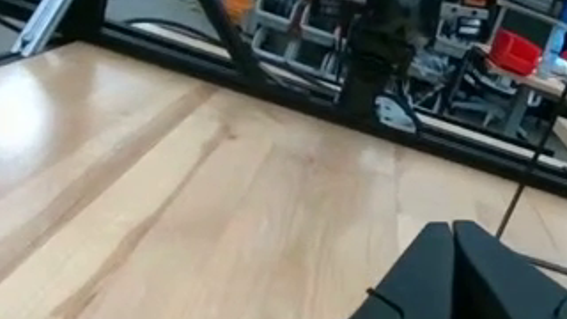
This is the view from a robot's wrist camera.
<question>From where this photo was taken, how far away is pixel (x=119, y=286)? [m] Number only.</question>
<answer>0.365</answer>
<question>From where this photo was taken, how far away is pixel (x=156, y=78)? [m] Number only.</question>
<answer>0.722</answer>
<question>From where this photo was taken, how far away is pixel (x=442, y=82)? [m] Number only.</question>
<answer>2.272</answer>
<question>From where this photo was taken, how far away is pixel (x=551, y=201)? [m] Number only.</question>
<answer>0.710</answer>
